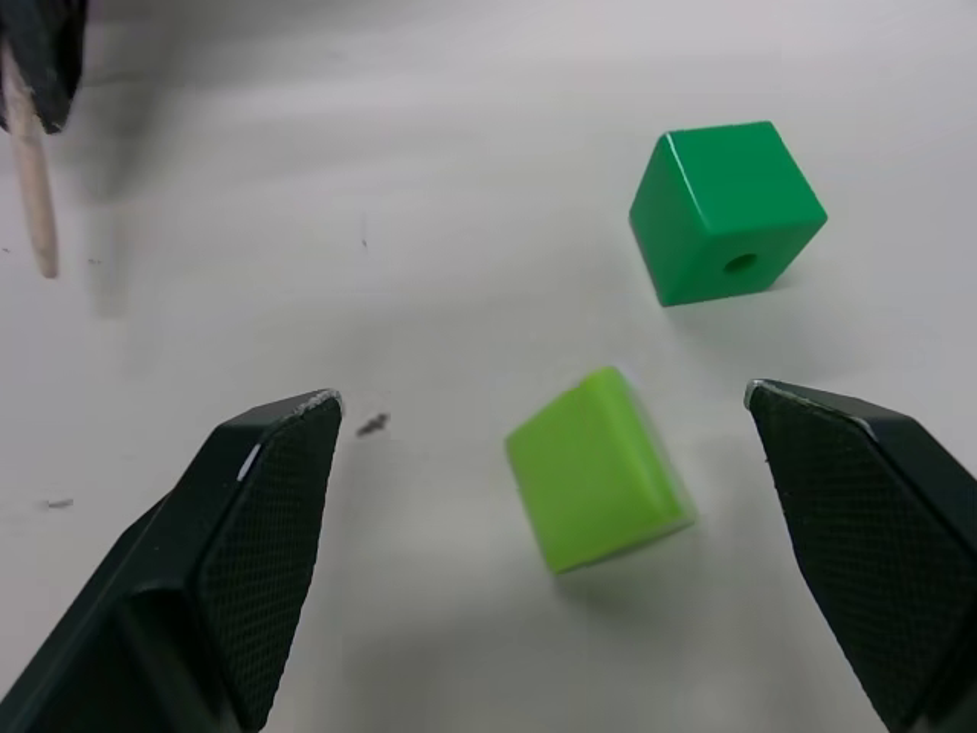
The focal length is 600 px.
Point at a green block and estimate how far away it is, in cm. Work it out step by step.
Pixel: (727, 209)
Endpoints: (633, 224), (814, 196)
Size in pixels = √((814 - 633)² + (224 - 196)²) = 183 px
Actual size ≈ 3.7 cm
Depth = focal length · actual size / size in pixels = 600 · 3.7 / 183 = 12.1 cm
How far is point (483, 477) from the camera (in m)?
0.11
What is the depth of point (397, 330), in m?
0.12
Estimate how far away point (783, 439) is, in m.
0.09
